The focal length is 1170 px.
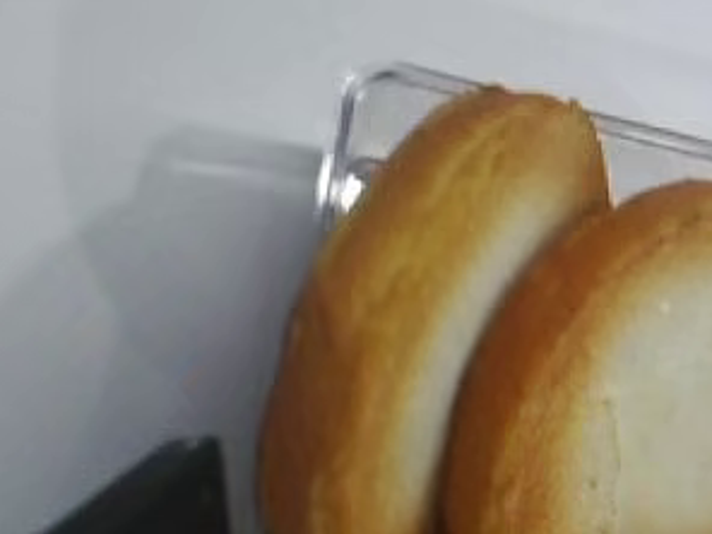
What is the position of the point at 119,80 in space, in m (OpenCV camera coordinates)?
(-0.050, -0.040, 0.263)

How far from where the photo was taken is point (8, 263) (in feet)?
0.84

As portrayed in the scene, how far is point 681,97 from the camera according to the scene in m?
0.28

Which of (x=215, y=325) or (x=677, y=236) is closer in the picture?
(x=677, y=236)

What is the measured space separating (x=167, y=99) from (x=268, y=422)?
102 millimetres

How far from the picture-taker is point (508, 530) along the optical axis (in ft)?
0.66

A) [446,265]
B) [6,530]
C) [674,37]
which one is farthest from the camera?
[674,37]

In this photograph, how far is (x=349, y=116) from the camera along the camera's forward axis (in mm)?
268

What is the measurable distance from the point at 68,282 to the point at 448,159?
0.345 feet

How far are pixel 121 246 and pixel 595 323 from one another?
11.0cm

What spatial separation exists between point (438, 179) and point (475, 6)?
106 millimetres

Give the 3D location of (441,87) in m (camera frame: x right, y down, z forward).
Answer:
(0.020, -0.041, 0.271)

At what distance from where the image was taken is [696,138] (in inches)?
10.97

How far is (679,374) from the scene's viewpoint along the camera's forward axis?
21.4cm

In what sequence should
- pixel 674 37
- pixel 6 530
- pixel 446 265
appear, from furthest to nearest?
1. pixel 674 37
2. pixel 6 530
3. pixel 446 265

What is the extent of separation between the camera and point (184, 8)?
26.7cm

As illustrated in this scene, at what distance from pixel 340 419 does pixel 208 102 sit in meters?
0.11

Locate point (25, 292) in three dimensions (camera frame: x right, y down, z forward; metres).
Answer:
(-0.067, 0.005, 0.255)

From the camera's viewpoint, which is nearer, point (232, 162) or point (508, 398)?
point (508, 398)

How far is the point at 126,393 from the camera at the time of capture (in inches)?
10.01

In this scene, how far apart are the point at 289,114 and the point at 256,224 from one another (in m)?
0.03

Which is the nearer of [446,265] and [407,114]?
[446,265]

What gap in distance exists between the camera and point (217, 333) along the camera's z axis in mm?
258
